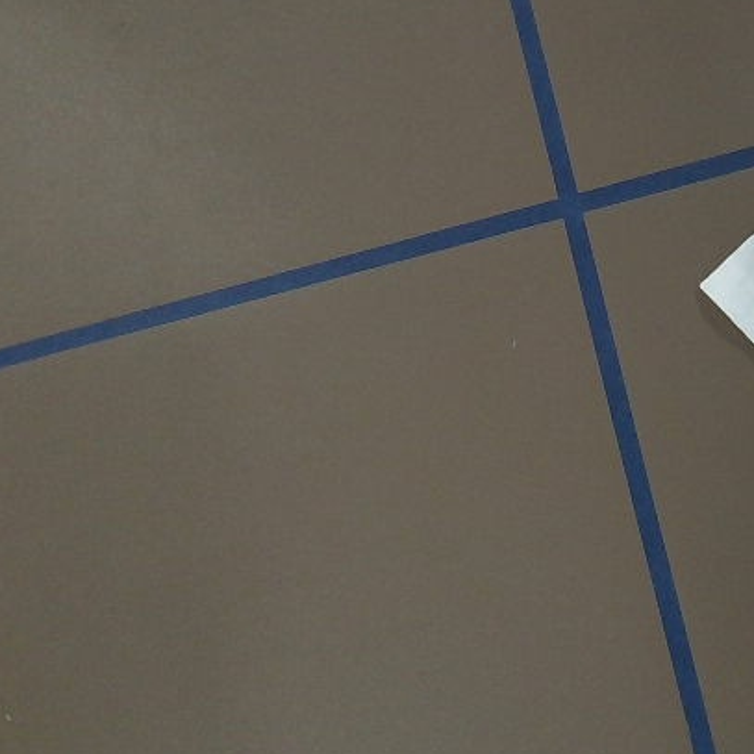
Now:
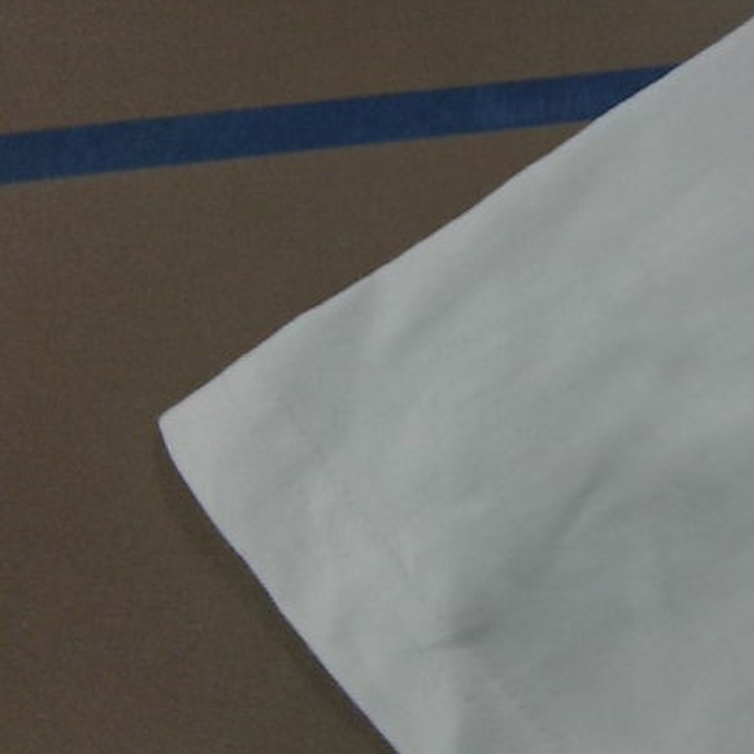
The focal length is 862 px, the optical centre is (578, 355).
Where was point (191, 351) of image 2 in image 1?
[706, 257]
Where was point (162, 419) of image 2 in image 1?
[701, 285]
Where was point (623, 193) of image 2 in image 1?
out of view
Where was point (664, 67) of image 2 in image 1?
out of view
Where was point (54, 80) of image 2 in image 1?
[633, 158]
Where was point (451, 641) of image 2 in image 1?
out of view
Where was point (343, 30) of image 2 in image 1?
[745, 119]
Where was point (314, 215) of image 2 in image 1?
[745, 197]
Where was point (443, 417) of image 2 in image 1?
out of view
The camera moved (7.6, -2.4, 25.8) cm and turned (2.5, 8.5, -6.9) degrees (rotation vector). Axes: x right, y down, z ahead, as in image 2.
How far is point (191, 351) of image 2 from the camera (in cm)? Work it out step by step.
Match in image 1: (706, 257)
Lens distortion: small
Corrected for the turn = (706, 257) rotated by (-2.5, -8.5, 6.9) degrees = (586, 304)
Disparity in x = 586 − 191 = 395 px
Pixels from centre = 586 − 578 = 8 px
Depth = (focal length × move right − pixels from centre × move ahead) / disparity = (862 × 7.6 − 8 × 25.8) / 395 = (6551.2 − 206.4) / 395 = 6344.8 / 395 = 16.1 cm
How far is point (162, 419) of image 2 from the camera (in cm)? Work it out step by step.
Match in image 1: (701, 285)
Lens distortion: small
Corrected for the turn = (701, 285) rotated by (-2.5, -8.5, 6.9) degrees = (578, 331)
Disparity in x = 578 − 162 = 416 px
Pixels from centre = 578 − 578 = 0 px
Depth = (focal length × move right − pixels from centre × move ahead) / disparity = (862 × 7.6 − 0 × 25.8) / 416 = (6551.2 − 0) / 416 = 6551.2 / 416 = 15.7 cm
